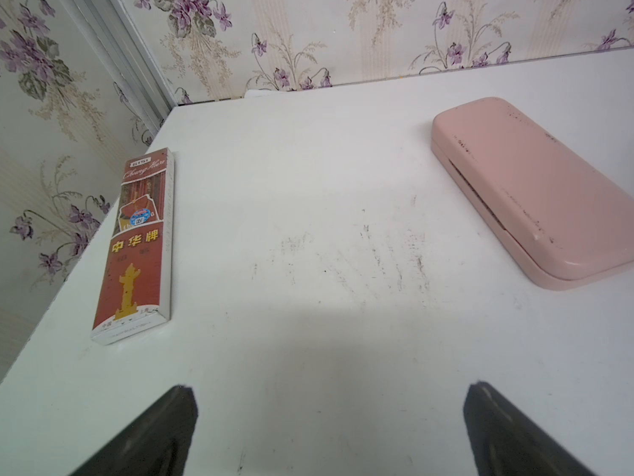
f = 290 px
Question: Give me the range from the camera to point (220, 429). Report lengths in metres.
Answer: 0.168 m

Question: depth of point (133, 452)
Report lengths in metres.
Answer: 0.070 m

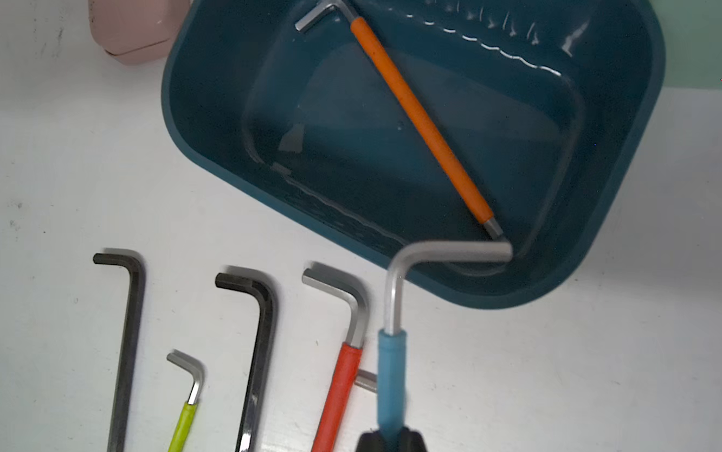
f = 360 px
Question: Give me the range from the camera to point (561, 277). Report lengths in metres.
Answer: 0.155 m

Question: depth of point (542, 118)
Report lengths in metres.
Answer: 0.228 m

